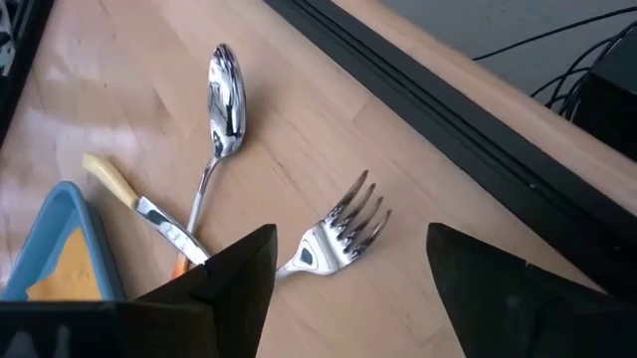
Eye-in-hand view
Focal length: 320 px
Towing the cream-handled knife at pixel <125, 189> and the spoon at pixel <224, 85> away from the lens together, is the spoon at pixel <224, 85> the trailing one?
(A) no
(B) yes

(B)

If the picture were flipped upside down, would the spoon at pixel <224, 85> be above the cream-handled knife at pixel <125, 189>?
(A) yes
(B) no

(B)

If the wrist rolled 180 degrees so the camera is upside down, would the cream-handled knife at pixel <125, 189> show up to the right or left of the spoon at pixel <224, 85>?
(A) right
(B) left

(A)

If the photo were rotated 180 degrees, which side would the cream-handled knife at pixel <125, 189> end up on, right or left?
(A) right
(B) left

(A)

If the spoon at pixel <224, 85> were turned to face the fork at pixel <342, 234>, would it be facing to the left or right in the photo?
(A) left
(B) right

(B)

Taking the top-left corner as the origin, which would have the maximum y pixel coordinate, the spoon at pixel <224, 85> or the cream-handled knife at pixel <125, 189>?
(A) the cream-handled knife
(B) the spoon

(A)

